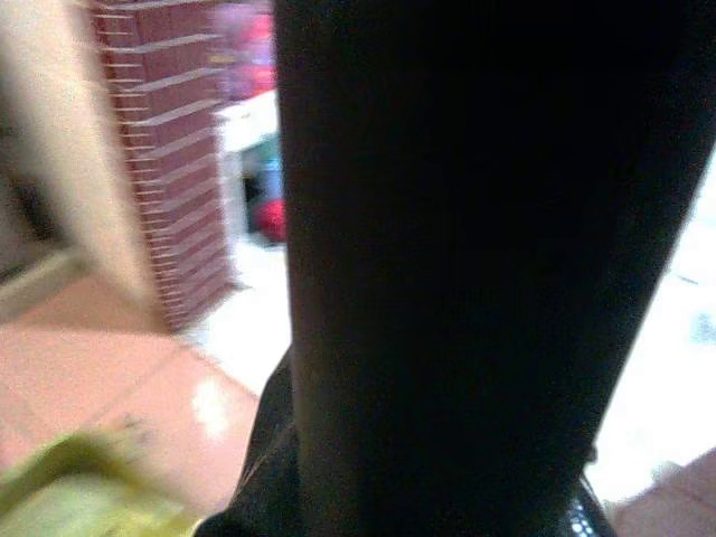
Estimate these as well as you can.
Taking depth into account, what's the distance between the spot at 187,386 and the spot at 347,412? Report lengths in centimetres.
85.7
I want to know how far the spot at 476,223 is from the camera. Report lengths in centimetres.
5.1
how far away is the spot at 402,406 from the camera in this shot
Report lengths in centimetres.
6.3
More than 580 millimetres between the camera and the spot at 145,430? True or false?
true
